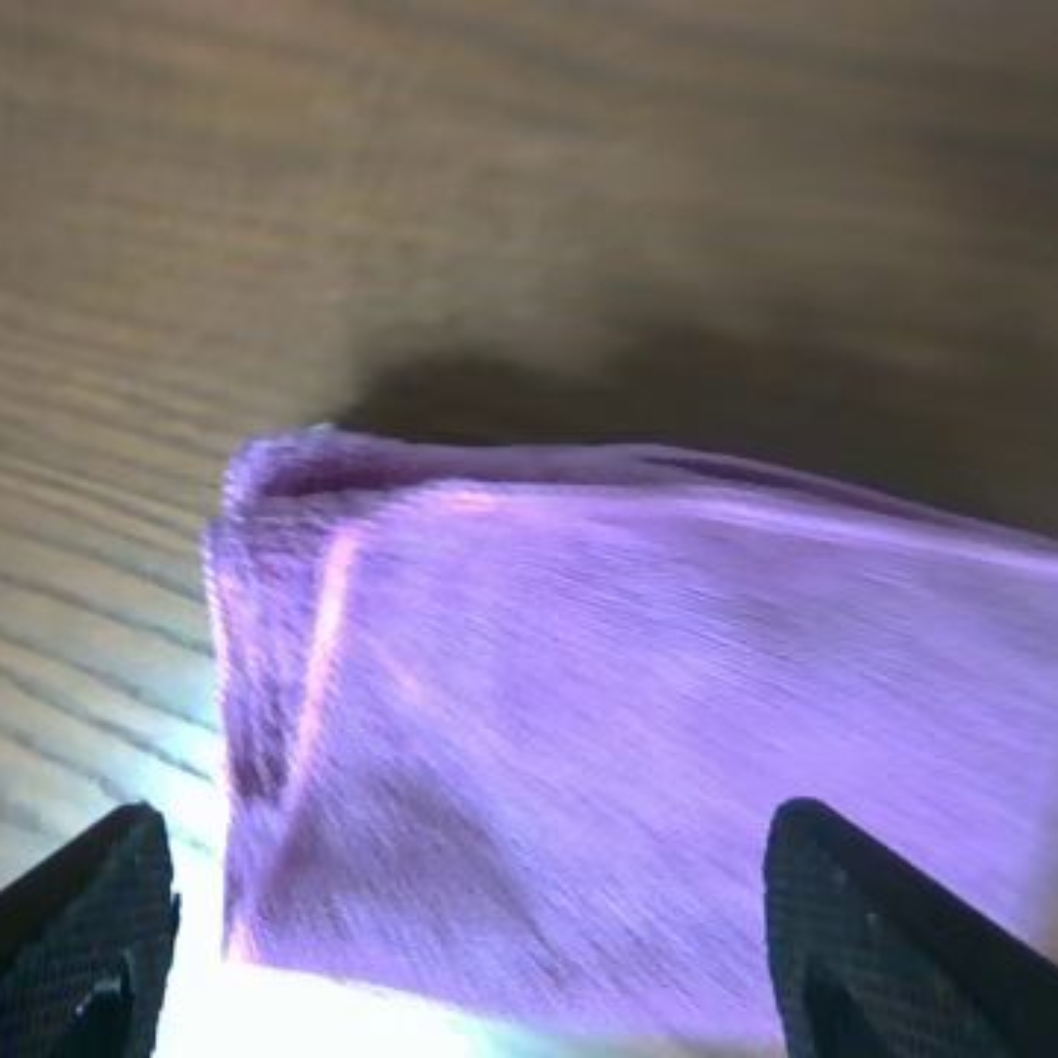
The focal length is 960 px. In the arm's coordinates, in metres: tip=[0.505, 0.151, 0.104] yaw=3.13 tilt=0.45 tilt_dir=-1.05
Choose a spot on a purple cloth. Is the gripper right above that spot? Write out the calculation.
Purple cloth: at (571, 648)
Where the gripper would land: (555, 713)
Error right in the picture ~ 0.003 m
Error up in the picture ~ 0.012 m
Picture right, in the arm's axes = (cos(yaw), sin(yaw)) = (cos(3.13), sin(3.13)) = (-1.000, 0.012)
Picture up, in the arm's axes = (-sin(yaw), cos(yaw)) = (-0.012, -1.000)
Move = error right * picture right + error up * picture up = 0.003 * (-1.000, 0.012) + 0.012 * (-0.012, -1.000) = (-0.003, -0.012) m
Goal = tip + move = (0.505, 0.151) + (-0.003, -0.012) = (0.502, 0.139) m
Length of the move = sqrt((-0.003)**2 + (-0.012)**2) = 0.012 m
Lined up (within 0.02 m)? 0.012 < 0.02, so yes
